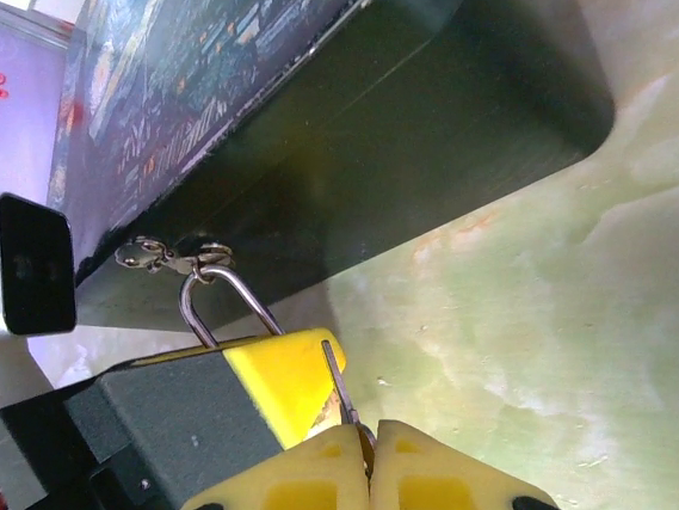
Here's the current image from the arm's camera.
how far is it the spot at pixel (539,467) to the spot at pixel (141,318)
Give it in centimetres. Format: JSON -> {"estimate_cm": 19}
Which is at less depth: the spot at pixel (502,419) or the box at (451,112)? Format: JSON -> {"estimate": "box at (451,112)"}
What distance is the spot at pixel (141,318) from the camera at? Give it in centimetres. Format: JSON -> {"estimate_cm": 23}
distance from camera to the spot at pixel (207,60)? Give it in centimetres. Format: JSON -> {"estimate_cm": 11}
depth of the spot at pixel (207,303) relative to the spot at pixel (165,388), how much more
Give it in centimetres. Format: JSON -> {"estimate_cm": 9}
